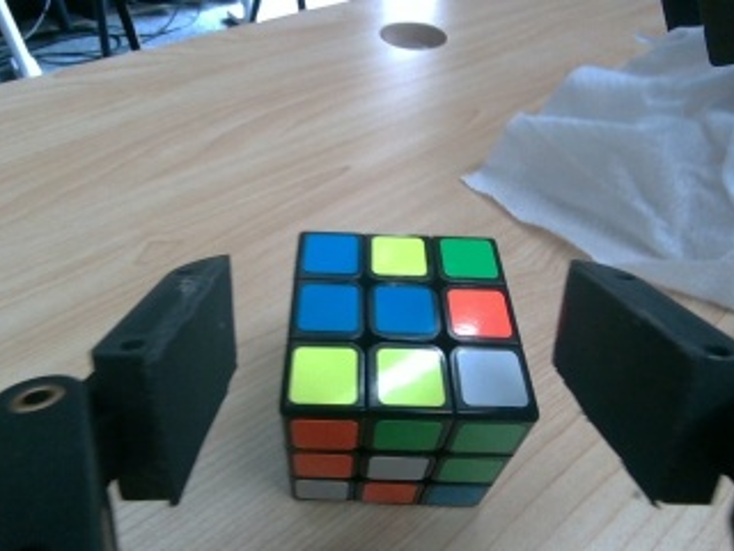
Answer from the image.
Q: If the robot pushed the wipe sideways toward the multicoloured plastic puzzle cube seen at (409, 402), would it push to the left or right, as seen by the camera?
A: Left.
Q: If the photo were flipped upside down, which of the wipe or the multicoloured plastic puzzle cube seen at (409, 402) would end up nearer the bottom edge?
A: The wipe.
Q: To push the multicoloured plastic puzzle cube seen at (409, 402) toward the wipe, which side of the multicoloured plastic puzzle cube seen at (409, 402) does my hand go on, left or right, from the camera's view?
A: Left.
